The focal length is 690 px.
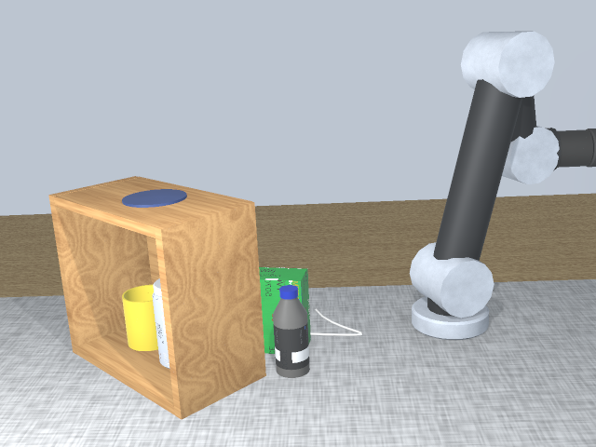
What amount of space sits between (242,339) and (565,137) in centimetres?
71.5

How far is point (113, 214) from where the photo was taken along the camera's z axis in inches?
40.32

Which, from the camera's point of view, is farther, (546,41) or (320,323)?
(320,323)

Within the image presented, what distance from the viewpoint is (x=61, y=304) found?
4.851ft

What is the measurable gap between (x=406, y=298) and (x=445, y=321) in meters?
0.202

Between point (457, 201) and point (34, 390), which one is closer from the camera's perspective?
point (34, 390)

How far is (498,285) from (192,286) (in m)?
0.752

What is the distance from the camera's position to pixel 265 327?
3.931 ft

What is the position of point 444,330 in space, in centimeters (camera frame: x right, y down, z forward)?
(26.1, 19.0, 122.5)

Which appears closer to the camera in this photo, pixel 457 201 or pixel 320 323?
pixel 457 201

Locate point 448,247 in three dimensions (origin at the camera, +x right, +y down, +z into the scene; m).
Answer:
(0.268, 0.042, 1.224)

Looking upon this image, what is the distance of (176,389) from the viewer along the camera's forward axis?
1.010m

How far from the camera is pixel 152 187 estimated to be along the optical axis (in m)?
1.186

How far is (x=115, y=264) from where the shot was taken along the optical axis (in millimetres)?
1266

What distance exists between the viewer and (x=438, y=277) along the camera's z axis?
3.972 ft

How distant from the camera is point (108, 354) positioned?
1202mm

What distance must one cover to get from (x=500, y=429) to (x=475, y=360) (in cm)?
20.2
